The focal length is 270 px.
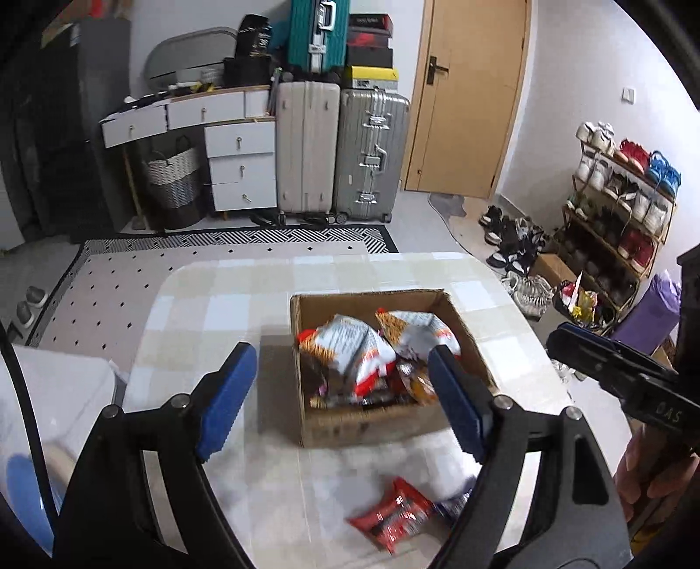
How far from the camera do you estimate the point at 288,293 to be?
0.454 m

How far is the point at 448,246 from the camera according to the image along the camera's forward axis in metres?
1.605

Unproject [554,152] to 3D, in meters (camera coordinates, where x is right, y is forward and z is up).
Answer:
(1.775, 1.562, 1.043)

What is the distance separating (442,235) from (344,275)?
4.592 feet

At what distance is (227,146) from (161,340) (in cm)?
125.3

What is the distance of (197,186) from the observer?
1.452 meters

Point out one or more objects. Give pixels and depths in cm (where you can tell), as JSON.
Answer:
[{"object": "open cardboard box", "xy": [372, 423], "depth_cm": 21.7}, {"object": "red packet", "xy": [390, 519]}, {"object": "shoe rack", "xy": [621, 197]}, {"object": "checked tablecloth", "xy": [210, 315], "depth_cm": 39.6}]

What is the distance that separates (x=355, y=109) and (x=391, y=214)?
0.821m

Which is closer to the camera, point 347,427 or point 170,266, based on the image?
point 347,427

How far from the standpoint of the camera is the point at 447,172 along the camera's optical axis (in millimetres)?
2220

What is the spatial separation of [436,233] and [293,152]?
1045 millimetres

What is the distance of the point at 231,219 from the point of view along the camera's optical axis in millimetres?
1626

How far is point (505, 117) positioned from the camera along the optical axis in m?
1.876

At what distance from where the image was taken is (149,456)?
207 millimetres

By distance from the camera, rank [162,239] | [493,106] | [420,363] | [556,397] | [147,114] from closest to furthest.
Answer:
[420,363], [556,397], [147,114], [162,239], [493,106]

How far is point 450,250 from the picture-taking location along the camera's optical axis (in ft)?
5.144

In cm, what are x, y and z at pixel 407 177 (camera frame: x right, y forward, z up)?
(54.9, 220.2, 87.3)

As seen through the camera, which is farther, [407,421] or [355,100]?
[355,100]
